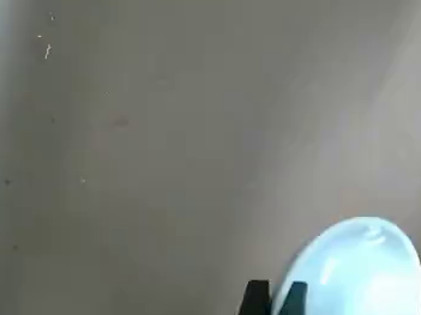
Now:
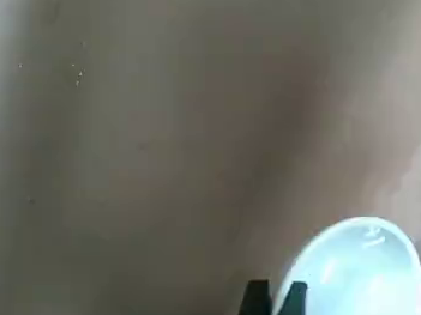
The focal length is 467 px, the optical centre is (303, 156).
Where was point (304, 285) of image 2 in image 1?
on the gripper
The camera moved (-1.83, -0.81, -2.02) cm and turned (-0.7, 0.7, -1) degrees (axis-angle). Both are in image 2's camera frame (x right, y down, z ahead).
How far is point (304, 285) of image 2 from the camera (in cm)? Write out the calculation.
Match in image 1: it moves with the camera, so can't triangulate
Depth by eye ~ 14.5 cm
